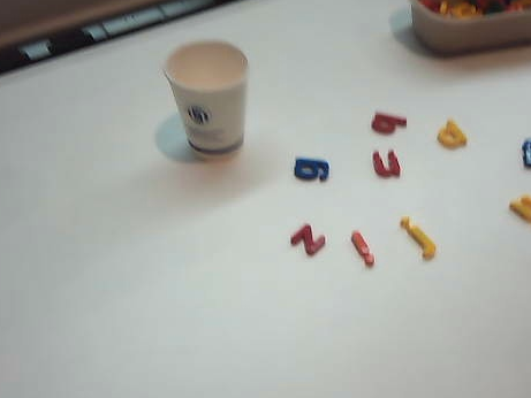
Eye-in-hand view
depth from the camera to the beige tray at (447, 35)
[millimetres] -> 561 millimetres from the camera.
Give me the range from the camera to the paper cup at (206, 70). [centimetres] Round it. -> Around 47 centimetres.
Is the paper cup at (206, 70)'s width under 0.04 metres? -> no
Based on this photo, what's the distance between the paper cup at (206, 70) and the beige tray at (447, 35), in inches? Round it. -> About 11 inches apart.
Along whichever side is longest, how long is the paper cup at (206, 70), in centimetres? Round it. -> It's about 10 centimetres long.
